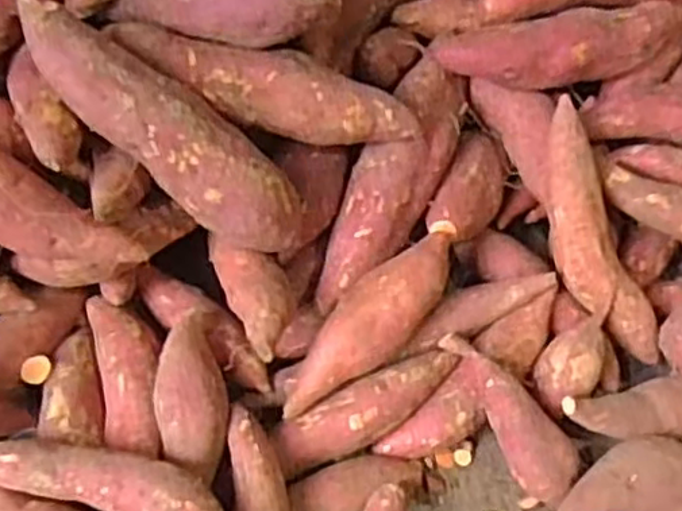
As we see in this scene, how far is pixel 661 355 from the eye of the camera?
529 millimetres

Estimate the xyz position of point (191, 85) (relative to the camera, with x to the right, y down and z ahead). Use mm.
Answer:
(-82, -91, 483)

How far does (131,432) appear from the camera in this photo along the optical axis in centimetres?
48.9

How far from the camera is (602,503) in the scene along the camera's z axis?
18.00 inches

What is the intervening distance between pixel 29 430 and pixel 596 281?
355mm

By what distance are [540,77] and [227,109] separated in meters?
0.193

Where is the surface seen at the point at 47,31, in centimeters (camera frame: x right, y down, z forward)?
(-14.8, -11.1, 44.8)

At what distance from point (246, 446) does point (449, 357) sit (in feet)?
0.438

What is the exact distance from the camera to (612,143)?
567 millimetres

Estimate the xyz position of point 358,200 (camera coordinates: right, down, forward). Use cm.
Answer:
(1.1, -3.2, 52.2)

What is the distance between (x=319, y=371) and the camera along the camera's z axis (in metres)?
0.488

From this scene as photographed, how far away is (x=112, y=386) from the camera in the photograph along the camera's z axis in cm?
50.5

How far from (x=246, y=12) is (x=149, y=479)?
25.2 centimetres

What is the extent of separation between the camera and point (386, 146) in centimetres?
52.3

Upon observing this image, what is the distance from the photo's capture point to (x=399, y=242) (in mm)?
526

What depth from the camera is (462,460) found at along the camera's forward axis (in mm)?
514

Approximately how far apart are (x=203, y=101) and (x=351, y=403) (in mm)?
189

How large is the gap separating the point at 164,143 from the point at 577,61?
10.01 inches
